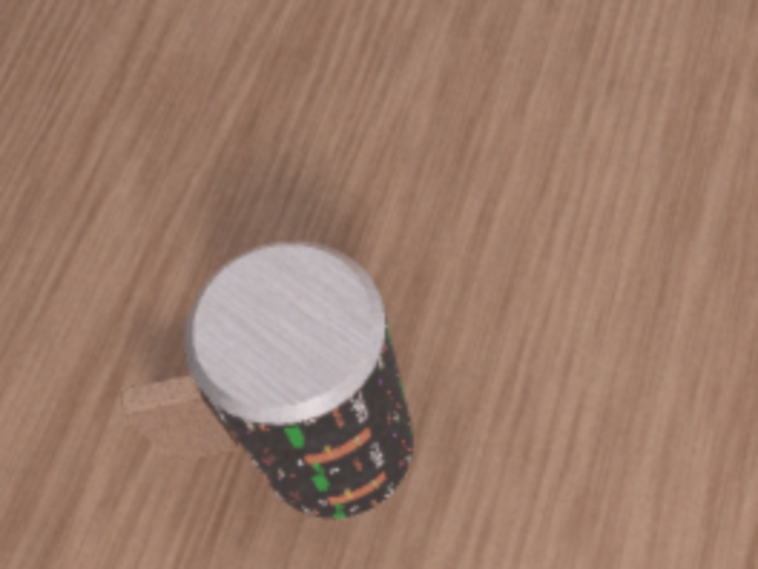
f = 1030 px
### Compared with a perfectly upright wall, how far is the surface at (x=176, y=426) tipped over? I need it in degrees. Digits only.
0

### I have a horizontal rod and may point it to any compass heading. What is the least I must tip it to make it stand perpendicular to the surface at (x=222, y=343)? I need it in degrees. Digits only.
90

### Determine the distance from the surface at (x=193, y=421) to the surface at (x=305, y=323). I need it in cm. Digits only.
10

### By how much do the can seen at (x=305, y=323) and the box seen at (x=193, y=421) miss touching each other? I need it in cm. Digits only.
1

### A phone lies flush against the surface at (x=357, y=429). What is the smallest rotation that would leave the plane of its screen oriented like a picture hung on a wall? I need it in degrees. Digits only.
0

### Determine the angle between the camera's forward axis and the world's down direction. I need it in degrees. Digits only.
29

